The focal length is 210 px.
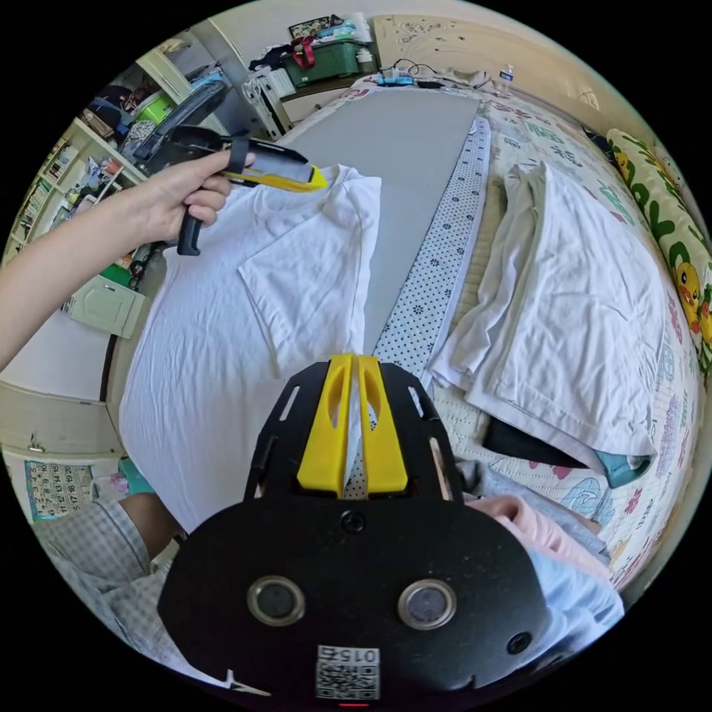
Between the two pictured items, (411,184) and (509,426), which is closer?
(509,426)

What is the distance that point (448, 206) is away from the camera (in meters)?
0.286

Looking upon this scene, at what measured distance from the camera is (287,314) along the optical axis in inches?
11.59

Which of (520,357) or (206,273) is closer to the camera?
(520,357)

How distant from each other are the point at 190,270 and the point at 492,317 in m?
0.635

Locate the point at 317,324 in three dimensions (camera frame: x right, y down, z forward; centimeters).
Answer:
(-5.6, -5.2, 27.5)

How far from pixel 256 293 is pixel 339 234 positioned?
16.7cm

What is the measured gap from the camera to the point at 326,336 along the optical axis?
0.872ft

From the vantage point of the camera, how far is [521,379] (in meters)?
0.205

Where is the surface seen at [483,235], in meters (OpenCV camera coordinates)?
(0.207, -0.210, 0.268)

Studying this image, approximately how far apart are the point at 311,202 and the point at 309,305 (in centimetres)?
24.2

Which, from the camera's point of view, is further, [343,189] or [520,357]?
[343,189]

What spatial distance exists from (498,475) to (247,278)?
0.476 meters

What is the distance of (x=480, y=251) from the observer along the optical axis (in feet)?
0.874

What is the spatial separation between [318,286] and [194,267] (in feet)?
1.251

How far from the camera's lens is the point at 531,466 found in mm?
212

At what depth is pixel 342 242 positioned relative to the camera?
0.958ft

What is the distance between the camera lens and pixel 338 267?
0.284 metres

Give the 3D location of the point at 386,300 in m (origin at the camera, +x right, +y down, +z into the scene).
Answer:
(0.039, -0.086, 0.277)

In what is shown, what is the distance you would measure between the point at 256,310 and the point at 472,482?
381 millimetres

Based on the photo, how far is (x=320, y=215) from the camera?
1.043 feet
